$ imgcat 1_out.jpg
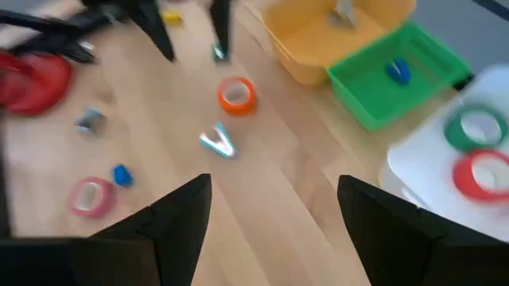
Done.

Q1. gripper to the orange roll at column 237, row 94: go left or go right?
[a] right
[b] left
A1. b

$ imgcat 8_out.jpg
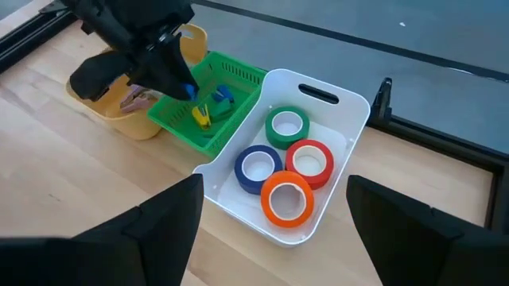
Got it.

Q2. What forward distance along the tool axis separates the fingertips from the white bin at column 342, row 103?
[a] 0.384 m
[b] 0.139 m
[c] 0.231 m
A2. c

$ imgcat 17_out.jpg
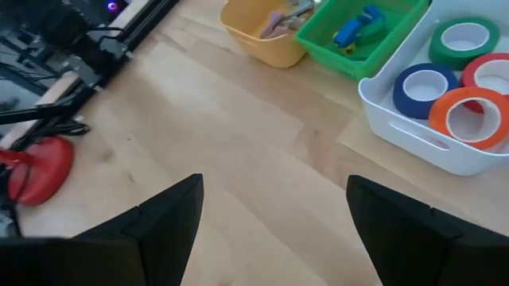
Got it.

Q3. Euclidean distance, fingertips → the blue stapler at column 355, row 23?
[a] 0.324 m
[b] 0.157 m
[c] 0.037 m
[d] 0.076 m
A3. a

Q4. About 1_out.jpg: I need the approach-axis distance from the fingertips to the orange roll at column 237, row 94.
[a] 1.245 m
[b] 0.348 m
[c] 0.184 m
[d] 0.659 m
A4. b

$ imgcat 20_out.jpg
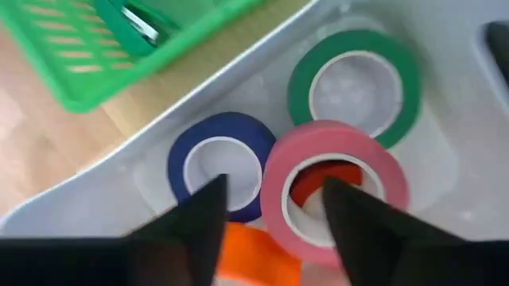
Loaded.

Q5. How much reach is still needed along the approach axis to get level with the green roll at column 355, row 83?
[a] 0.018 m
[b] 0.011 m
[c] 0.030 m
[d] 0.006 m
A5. c

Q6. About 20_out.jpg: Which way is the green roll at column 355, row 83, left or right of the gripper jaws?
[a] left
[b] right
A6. b

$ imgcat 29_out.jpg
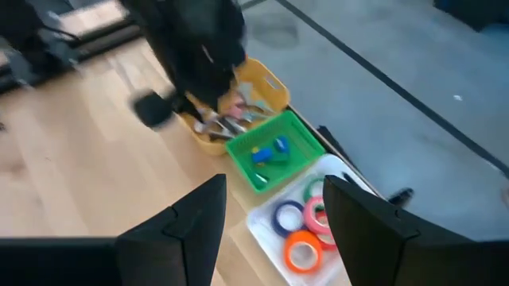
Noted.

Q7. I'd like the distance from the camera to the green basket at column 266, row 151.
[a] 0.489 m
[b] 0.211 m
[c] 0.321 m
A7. a

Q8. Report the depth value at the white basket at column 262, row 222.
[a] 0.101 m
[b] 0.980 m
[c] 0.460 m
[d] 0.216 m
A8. c

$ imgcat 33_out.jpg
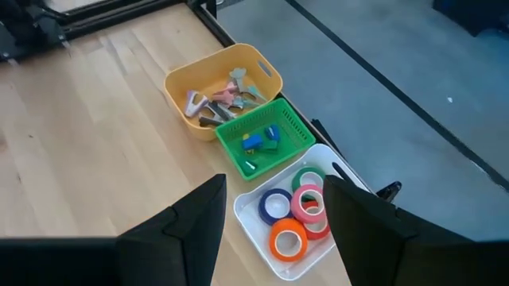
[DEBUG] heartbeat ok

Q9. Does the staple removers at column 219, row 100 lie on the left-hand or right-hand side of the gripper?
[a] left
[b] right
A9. a

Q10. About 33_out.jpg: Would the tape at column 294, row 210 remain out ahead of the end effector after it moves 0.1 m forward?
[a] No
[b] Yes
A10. b

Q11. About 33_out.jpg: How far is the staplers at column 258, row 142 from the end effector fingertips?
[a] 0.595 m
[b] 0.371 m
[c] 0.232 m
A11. b

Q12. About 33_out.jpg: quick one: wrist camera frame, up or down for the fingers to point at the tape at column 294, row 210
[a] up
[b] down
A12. b

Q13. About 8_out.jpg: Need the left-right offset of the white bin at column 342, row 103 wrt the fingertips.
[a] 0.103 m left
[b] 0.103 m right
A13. b

